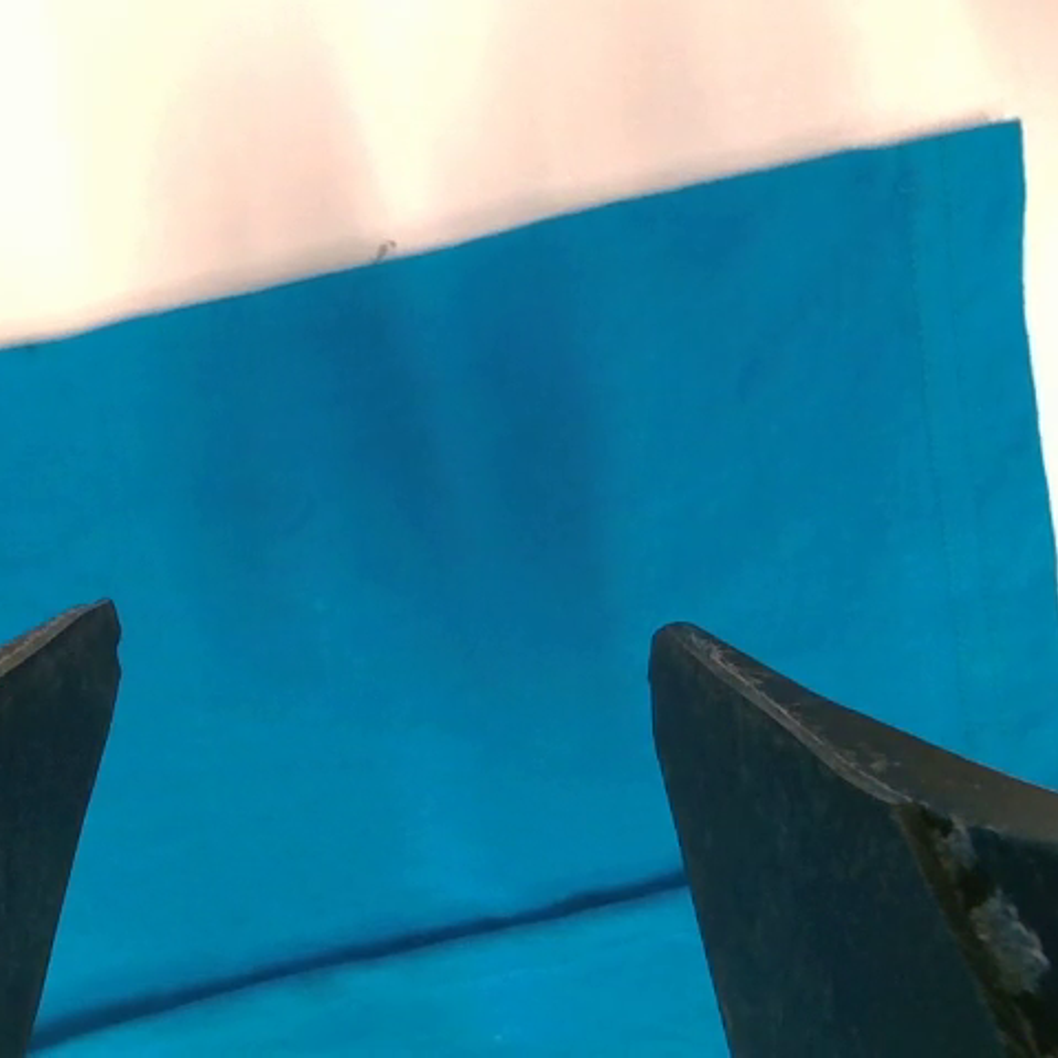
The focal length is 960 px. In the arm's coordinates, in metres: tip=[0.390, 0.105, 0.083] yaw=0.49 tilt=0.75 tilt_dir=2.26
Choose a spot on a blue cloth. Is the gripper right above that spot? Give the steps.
Blue cloth: pixel (408, 472)
Where the gripper would land: (441, 562)
Offset right in the image ≈ -0.008 m
Offset up in the image ≈ 0.021 m
Image right, in the arm's axes = (cos(yaw), sin(yaw)) = (cos(0.49), sin(0.49)) = (0.882, 0.471)
Image up, in the arm's axes = (-sin(yaw), cos(yaw)) = (-0.471, 0.882)
Move = offset right × image right + offset up × image up = -0.008 × (0.882, 0.471) + 0.021 × (-0.471, 0.882) = (-0.017, 0.015) m
New position = tip + move = (0.390, 0.105) + (-0.017, 0.015) = (0.373, 0.120) m
Distance to move = √((-0.017)² + 0.015²) = 0.023 m
Lined up (within 0.02 m)? 0.023 ≥ 0.02, so no
